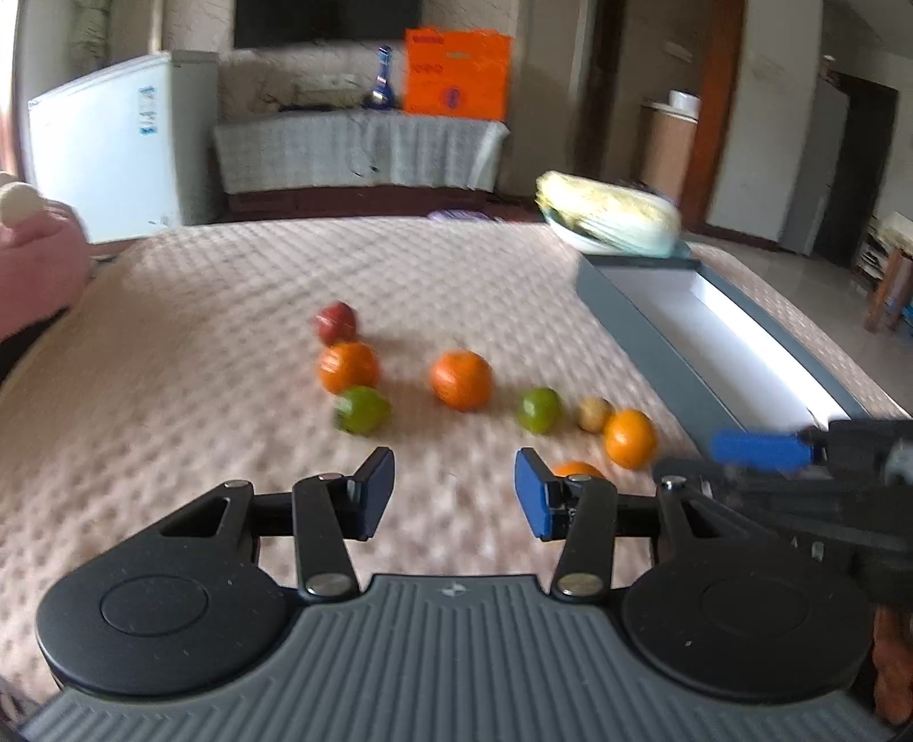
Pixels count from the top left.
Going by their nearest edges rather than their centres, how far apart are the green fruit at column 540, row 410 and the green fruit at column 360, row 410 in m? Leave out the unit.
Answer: 0.077
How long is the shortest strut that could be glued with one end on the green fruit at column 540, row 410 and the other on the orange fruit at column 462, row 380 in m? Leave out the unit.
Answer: 0.019
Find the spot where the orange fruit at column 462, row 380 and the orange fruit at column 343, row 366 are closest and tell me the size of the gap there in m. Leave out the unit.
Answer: 0.034
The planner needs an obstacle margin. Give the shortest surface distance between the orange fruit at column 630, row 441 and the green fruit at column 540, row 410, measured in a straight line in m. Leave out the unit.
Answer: 0.029
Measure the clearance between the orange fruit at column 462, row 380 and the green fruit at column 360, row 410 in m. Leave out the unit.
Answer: 0.031
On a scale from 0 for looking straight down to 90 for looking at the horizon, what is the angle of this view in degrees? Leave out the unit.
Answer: 52
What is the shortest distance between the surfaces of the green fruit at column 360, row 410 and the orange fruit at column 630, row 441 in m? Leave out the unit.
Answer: 0.128
